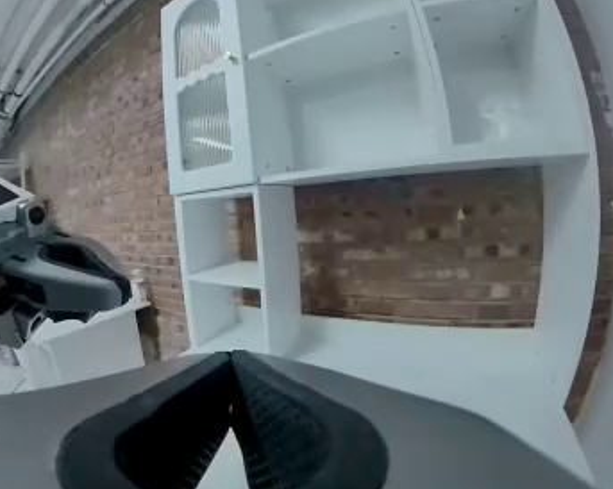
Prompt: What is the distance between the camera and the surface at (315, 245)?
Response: 36.7 inches

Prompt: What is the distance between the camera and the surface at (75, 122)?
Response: 55.1 inches

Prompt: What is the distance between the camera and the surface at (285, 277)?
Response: 30.2 inches

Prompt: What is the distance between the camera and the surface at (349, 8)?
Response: 27.3 inches

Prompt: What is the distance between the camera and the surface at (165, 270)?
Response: 50.0 inches

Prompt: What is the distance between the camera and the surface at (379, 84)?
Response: 27.8 inches

